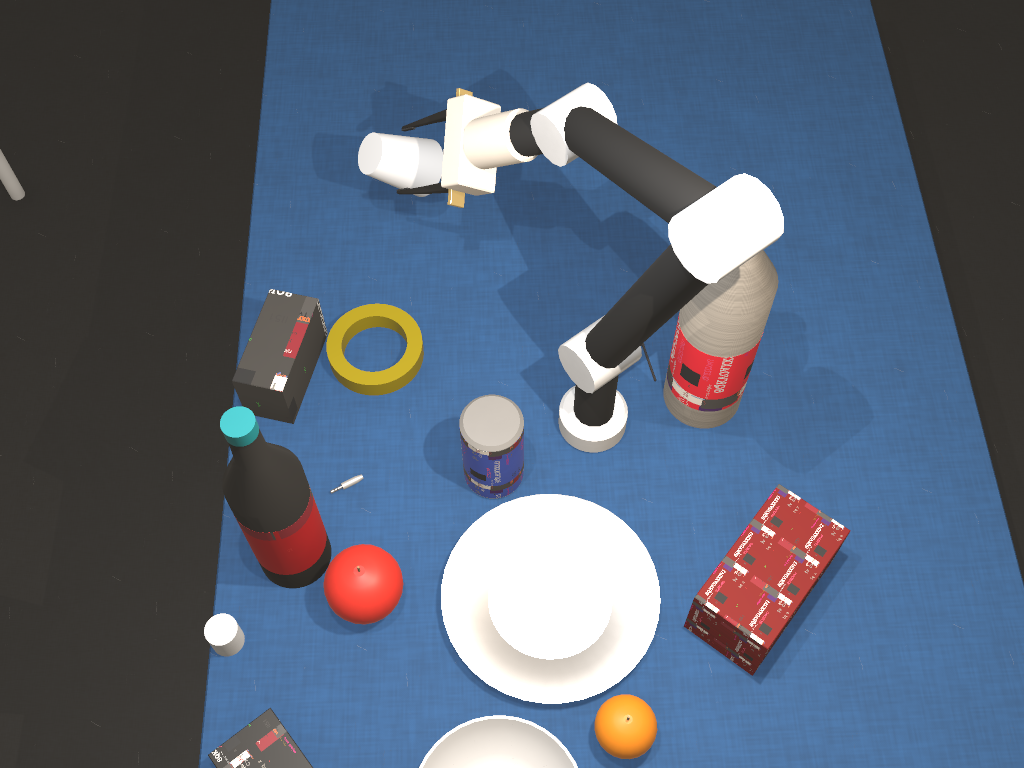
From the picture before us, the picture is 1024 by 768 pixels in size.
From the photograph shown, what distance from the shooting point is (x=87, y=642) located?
6.233 ft

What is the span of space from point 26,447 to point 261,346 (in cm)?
96.9

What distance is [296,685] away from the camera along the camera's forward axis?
47.14 inches

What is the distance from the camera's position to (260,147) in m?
1.551

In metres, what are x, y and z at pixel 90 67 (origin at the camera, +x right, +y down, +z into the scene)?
(-0.897, -0.674, 2.527)

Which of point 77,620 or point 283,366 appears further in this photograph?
point 77,620

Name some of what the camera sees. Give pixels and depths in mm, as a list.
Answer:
- plate [550, 598]: 1237 mm
- box [281, 356]: 1302 mm

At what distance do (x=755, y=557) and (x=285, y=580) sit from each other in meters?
0.479

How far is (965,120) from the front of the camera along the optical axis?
7.993 ft

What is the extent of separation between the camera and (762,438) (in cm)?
133.3

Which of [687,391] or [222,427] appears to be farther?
[687,391]

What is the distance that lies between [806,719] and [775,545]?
0.576 feet

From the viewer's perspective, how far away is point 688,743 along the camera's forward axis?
3.825 ft

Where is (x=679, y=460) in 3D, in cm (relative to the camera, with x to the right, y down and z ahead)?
(18.6, 8.5, 132.0)

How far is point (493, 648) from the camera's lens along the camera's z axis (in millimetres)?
1205

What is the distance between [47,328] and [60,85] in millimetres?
614

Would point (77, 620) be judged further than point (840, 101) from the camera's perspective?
Yes

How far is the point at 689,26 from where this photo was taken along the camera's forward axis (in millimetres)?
1655
